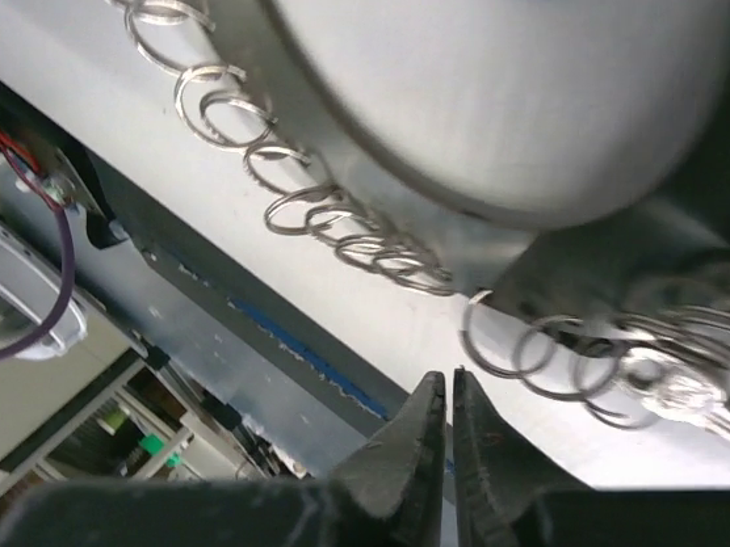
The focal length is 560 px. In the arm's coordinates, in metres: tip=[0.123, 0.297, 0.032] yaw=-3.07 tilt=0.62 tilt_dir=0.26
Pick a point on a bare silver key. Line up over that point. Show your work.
Bare silver key: pixel (700, 407)
Where the gripper would land: (474, 335)
Gap right in the image ≈ 0.056 m
Gap up in the image ≈ 0.025 m, ignoring height (the point only appears below the landing spot because of the viewpoint)
Image right, in the arm's axes = (cos(yaw), sin(yaw)) = (cos(-3.07), sin(-3.07)) = (-0.997, -0.072)
Image up, in the arm's axes = (-sin(yaw), cos(yaw)) = (0.072, -0.997)
Move = gap right × image right + gap up × image up = 0.056 × (-0.997, -0.072) + 0.025 × (0.072, -0.997) = (-0.054, -0.029) m
New position = tip + move = (0.123, 0.297) + (-0.054, -0.029) = (0.069, 0.268) m
Distance to move = √((-0.054)² + (-0.029)²) = 0.061 m
Lined up to begin with (within 0.02 m)? 0.061 ≥ 0.02, so no
